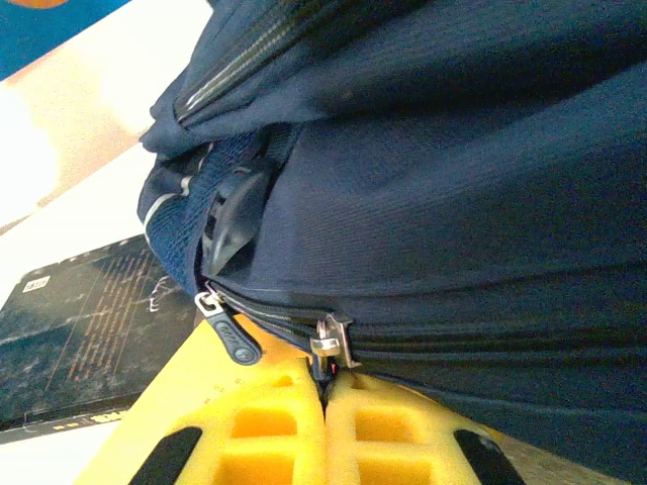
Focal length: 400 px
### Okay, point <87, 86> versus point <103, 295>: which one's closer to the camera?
point <103, 295>

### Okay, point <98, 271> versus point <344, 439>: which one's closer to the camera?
point <344, 439>

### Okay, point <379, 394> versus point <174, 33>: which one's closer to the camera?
point <379, 394>

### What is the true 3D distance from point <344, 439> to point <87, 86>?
about 58.9 cm

